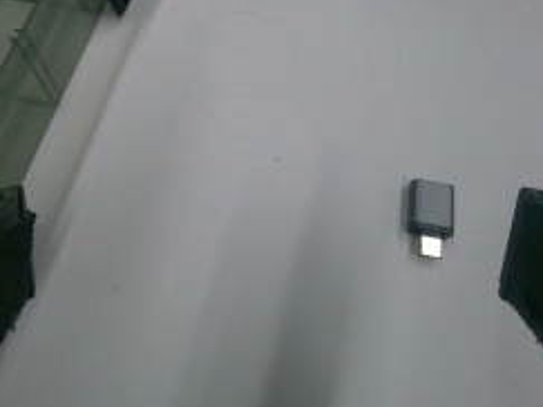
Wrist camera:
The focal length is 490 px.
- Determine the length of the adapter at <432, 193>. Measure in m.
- My estimate is 0.025 m.
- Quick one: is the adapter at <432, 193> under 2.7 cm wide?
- Yes
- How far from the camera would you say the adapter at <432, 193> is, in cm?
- Its depth is about 16.8 cm.
